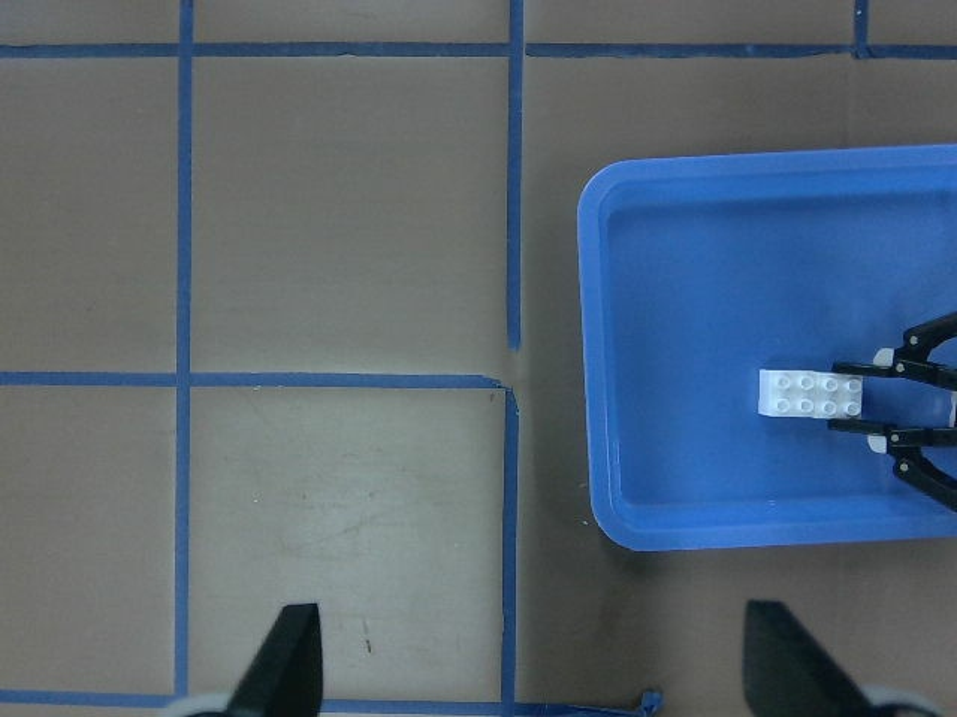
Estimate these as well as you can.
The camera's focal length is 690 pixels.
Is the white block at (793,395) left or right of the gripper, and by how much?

Right 200 mm.

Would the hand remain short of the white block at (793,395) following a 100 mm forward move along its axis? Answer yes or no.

Yes.

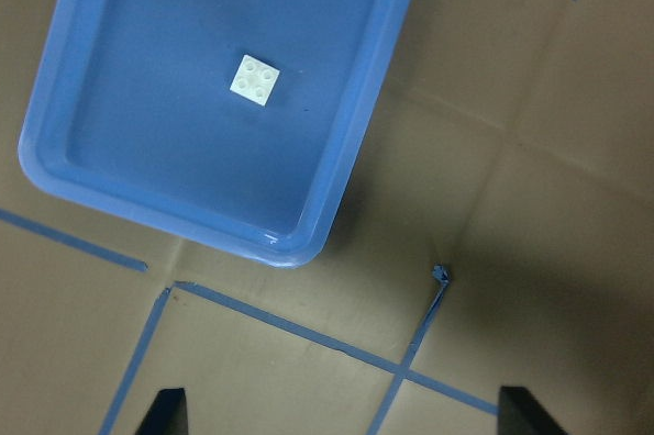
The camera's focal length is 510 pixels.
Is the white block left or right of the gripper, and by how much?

Left 57 mm.

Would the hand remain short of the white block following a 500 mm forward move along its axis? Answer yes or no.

No.

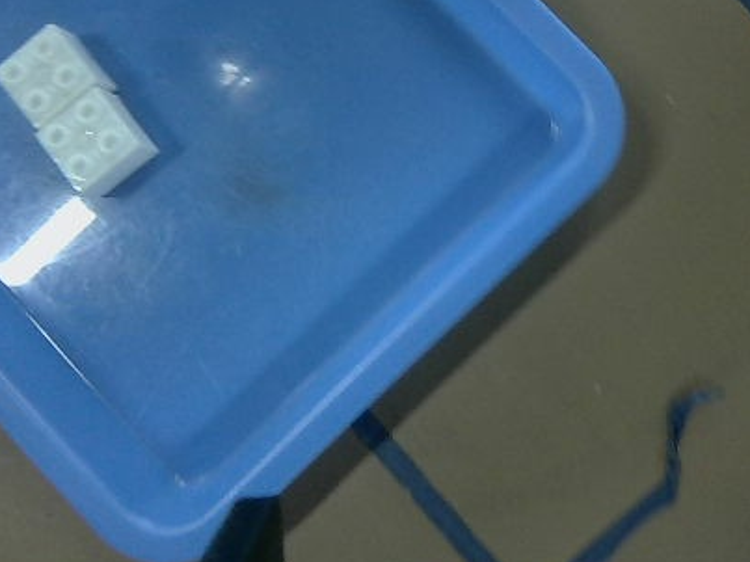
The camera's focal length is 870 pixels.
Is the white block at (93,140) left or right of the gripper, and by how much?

Left 168 mm.

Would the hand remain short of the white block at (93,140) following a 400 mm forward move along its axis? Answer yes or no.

No.

